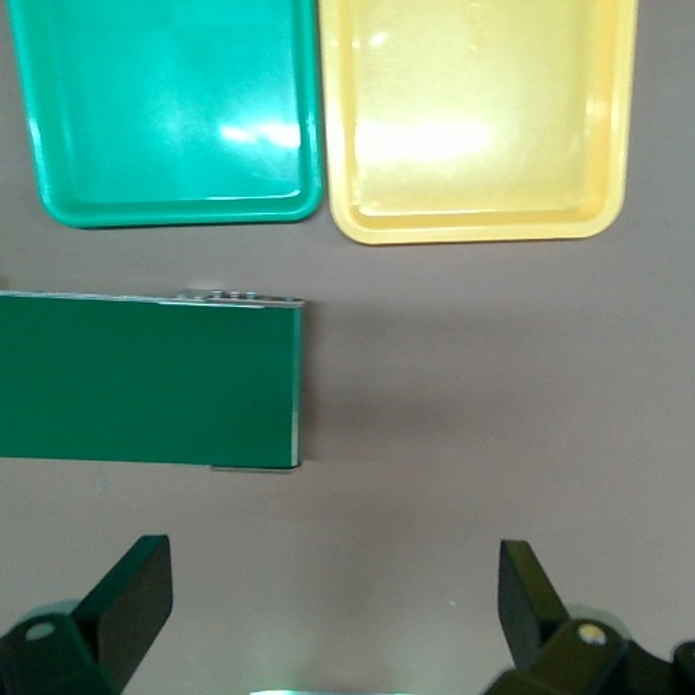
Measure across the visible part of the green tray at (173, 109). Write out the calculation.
True size ~ 25.3 cm
Edge pixels: (26, 114), (318, 107)
Size in pixels = sqrt((318 - 26)**2 + (114 - 107)**2) = 292 px
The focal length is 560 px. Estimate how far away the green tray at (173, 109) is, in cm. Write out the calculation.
Depth = focal length * true size / size in pixels = 560 * 25.3 / 292 = 48.5 cm
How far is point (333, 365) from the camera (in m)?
0.564
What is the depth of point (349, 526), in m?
0.608
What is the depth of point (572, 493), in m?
0.605
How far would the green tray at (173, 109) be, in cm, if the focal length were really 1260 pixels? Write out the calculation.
Depth = focal length * true size / size in pixels = 1260 * 25.3 / 292 = 109.2 cm
